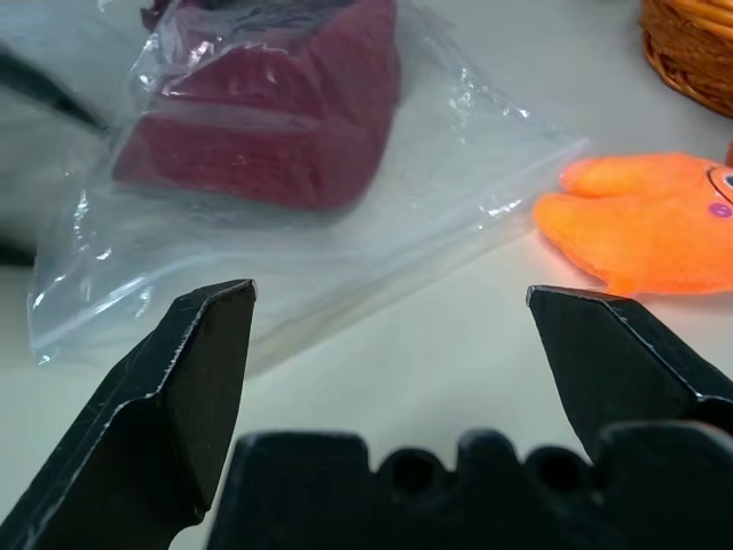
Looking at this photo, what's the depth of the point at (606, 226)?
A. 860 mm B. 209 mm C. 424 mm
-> B.
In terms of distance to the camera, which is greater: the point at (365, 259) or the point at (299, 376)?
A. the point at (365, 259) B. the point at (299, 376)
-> A.
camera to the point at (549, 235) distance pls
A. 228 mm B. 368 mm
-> A.
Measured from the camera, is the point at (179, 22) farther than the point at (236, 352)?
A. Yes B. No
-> A.
